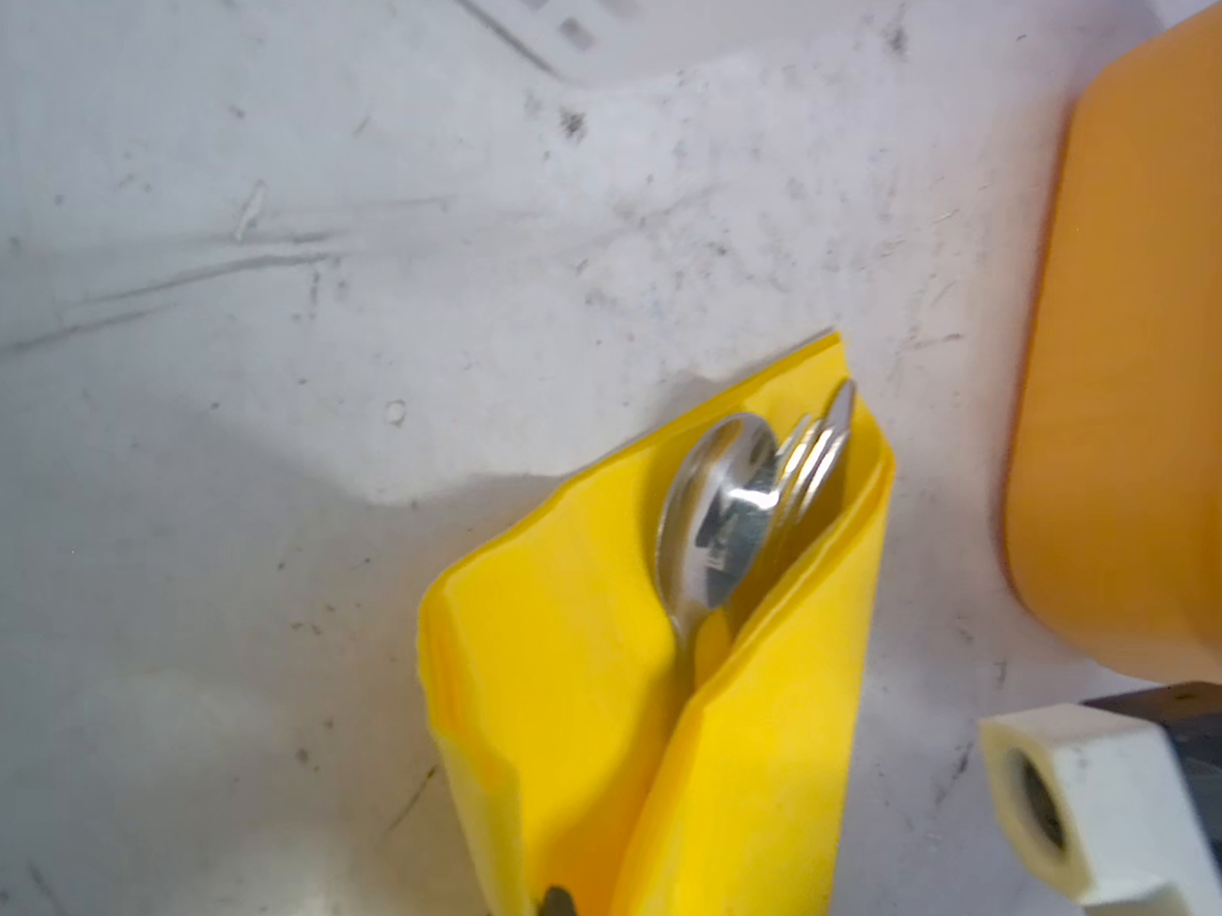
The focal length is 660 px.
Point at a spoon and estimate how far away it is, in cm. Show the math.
Location: (720, 502)
Opposite edges: (673, 625), (757, 415)
Apparent size = sqrt((757 - 673)**2 + (625 - 415)**2) = 226 px
Physical size ~ 4.8 cm
Depth = focal length * physical size / apparent size = 660 * 4.8 / 226 = 14.0 cm
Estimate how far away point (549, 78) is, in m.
0.14
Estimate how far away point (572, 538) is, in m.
0.14
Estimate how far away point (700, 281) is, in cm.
16.0
